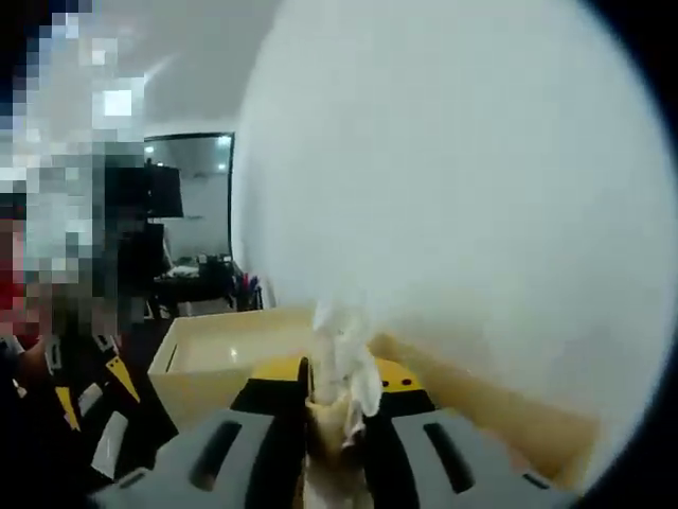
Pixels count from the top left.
1. Tell me how far into the scene pixel (x=256, y=318) sits, measured from the camera.
25.9 centimeters.
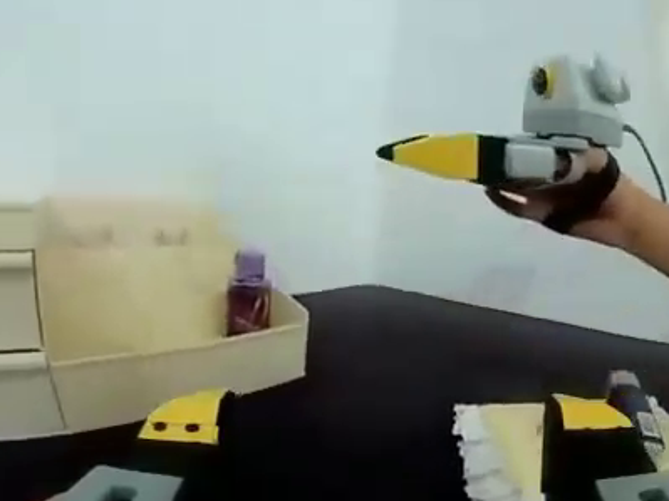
2. Tell me how far into the scene the black table at (x=376, y=391) sits, measured from the camera.
28.6 centimeters.
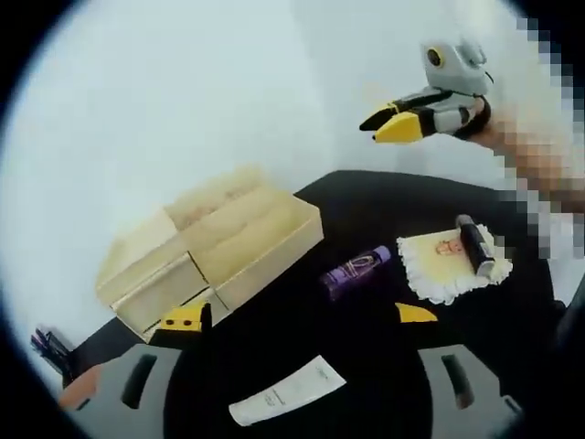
3. Tell me how far into the scene the black table at (x=383, y=206) sits, measured from the camera.
40.5 centimeters.
